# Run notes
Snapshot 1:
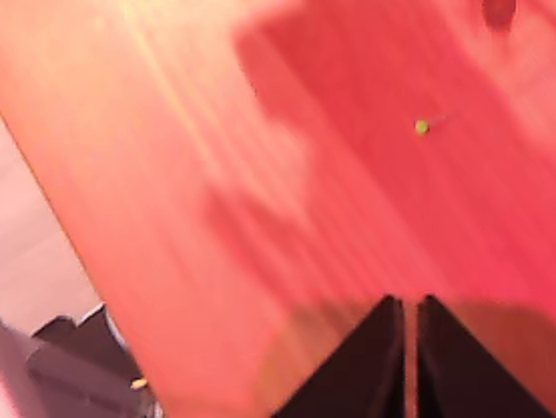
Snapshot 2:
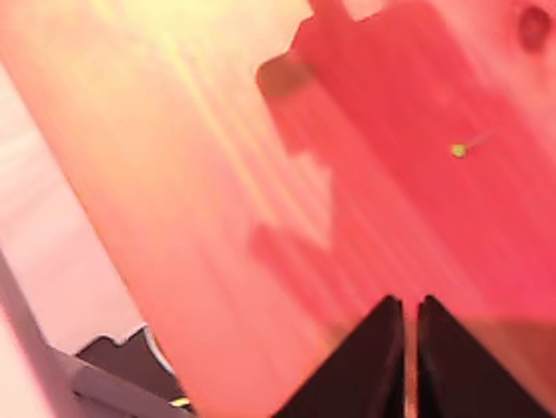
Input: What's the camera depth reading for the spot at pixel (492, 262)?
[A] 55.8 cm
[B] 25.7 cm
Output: [B] 25.7 cm
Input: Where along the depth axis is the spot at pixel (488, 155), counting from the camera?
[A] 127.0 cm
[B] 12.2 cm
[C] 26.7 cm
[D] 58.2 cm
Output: [C] 26.7 cm
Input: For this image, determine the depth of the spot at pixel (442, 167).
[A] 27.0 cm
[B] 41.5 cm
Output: [A] 27.0 cm
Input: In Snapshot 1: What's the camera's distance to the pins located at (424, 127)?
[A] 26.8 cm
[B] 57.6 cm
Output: [A] 26.8 cm
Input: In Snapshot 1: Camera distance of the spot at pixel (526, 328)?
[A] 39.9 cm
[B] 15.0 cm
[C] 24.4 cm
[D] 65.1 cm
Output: [C] 24.4 cm
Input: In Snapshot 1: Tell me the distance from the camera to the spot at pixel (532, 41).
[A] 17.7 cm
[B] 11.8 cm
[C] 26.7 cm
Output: [C] 26.7 cm
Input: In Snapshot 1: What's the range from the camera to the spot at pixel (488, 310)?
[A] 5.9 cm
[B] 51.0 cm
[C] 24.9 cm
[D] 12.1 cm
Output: [C] 24.9 cm
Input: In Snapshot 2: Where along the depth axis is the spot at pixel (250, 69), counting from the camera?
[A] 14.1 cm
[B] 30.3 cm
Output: [B] 30.3 cm
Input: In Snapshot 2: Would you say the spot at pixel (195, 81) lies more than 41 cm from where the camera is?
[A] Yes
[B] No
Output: [B] No
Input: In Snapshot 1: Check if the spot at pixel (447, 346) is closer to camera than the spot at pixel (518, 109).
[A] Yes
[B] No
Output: [A] Yes
